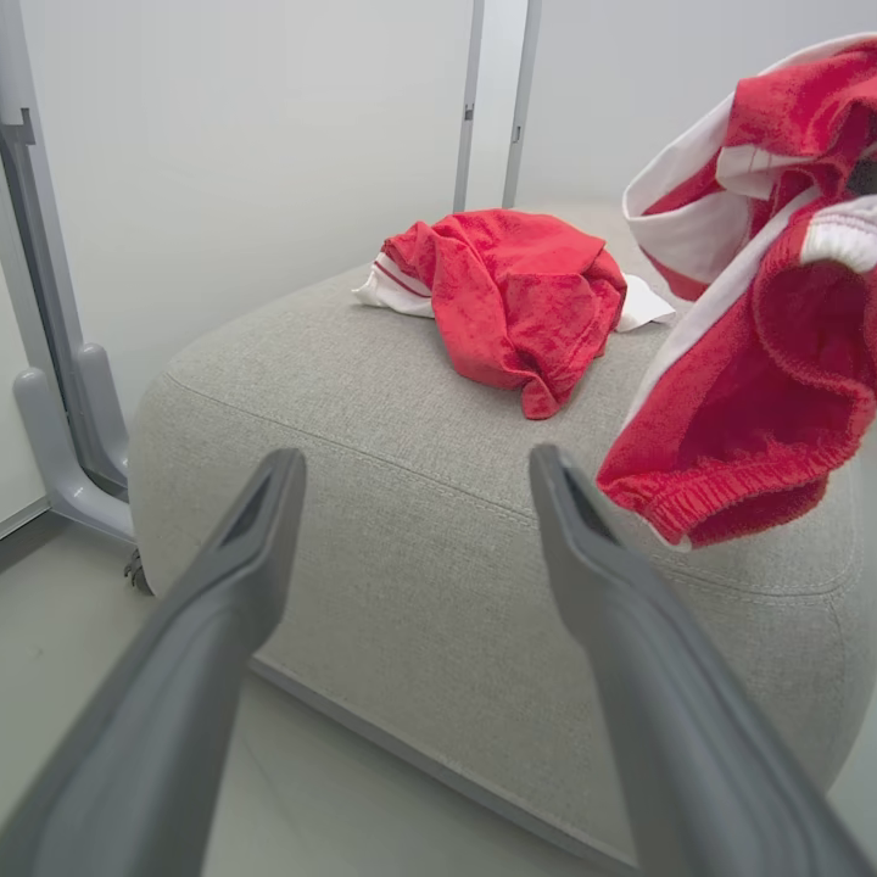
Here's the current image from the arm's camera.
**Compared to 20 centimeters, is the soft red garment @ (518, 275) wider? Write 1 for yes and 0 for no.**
0

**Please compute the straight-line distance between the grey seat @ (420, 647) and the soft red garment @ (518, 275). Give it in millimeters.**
About 254 millimeters

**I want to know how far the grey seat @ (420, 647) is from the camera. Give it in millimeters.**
About 389 millimeters

